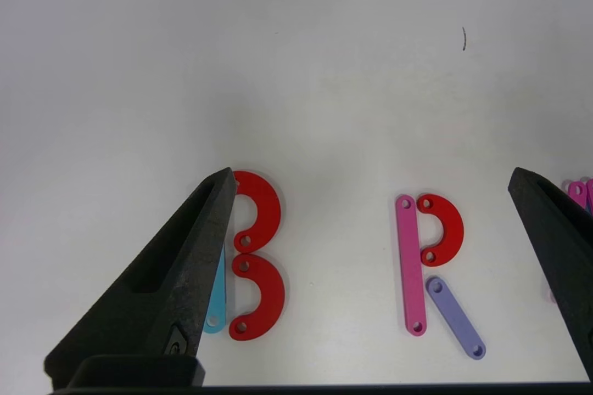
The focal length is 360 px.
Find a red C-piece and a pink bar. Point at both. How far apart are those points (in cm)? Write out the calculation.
Red C-piece: at (437, 254), depth ≈ 33.8 cm
Pink bar: at (406, 213), depth ≈ 33.7 cm
Gap across the image ≈ 5.0 cm
Depth gap = 33.8 − 33.7 = 0.1 cm
Total distance = √(gap across the image² + depth gap²) = √(5.0² + 0.1²) = 5.0 cm
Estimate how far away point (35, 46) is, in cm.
30.8
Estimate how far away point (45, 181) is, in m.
0.29
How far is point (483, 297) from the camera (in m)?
0.35
